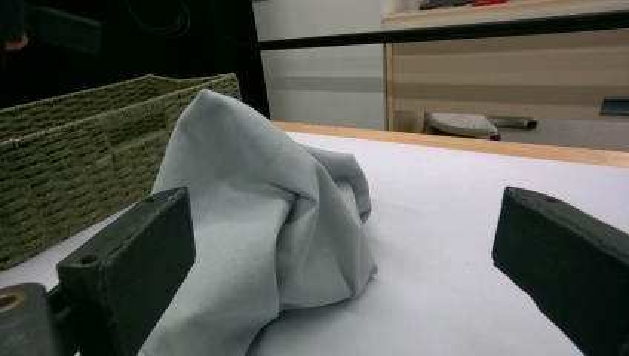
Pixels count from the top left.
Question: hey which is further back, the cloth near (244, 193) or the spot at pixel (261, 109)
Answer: spot at pixel (261, 109)

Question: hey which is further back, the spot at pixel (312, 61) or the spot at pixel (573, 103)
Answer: spot at pixel (312, 61)

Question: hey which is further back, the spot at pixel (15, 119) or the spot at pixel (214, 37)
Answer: spot at pixel (214, 37)

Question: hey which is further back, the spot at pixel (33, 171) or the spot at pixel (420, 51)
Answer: spot at pixel (420, 51)

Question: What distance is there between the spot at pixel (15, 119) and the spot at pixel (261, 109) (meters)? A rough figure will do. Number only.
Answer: 1.2

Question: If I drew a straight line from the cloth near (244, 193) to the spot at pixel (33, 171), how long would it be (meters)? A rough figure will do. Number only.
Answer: 0.3

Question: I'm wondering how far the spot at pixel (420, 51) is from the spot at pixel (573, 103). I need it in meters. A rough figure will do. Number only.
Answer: 0.6

